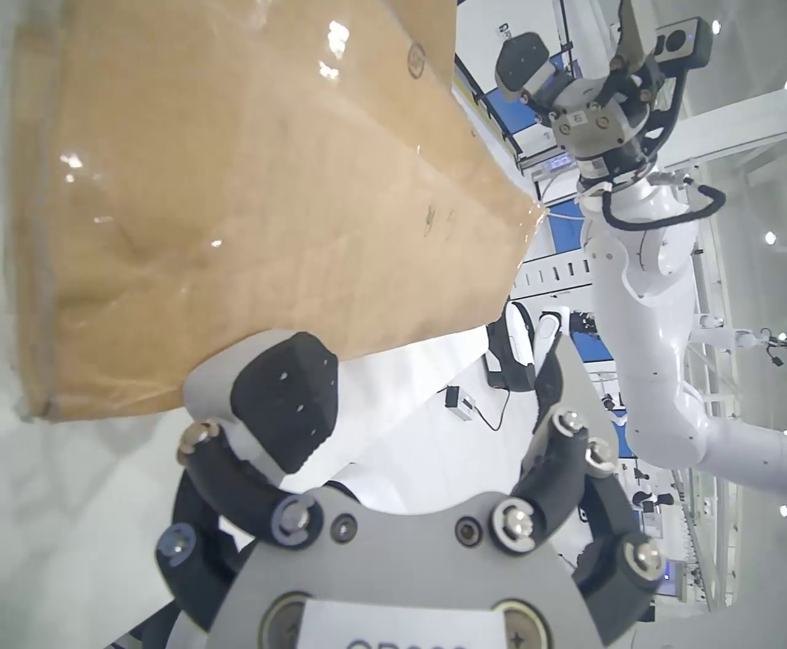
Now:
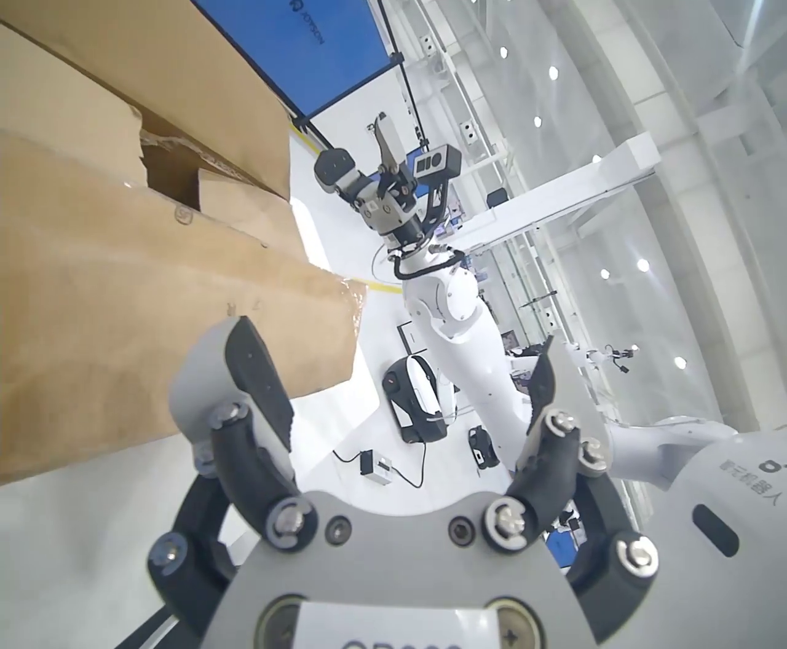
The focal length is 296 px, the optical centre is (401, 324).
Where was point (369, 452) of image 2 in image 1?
[455, 388]
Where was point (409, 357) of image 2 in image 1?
[510, 303]
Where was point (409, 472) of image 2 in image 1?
[489, 415]
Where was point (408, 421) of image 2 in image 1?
[497, 367]
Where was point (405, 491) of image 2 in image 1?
[482, 431]
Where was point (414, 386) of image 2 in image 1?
[510, 333]
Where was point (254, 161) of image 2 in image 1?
[425, 39]
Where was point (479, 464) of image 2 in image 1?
hidden
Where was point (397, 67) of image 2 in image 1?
out of view
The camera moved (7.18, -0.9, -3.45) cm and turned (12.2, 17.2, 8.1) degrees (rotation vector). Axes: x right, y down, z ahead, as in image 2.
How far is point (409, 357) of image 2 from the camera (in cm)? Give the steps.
Same point in image 1: (510, 303)
Lens distortion: small
Corrected for the turn = (510, 303) rotated by (-12.2, -17.2, -8.1) degrees = (417, 358)
Shift in x = 417 − 409 = 8 px, too small to triangulate
Depth ≈ 240.6 cm
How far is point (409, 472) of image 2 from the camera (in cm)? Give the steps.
Same point in image 1: (489, 415)
Lens distortion: small
Corrected for the turn = (489, 415) rotated by (-12.2, -17.2, -8.1) degrees = (418, 475)
Shift in x = 418 − 409 = 9 px, too small to triangulate
Depth ≈ 221.6 cm
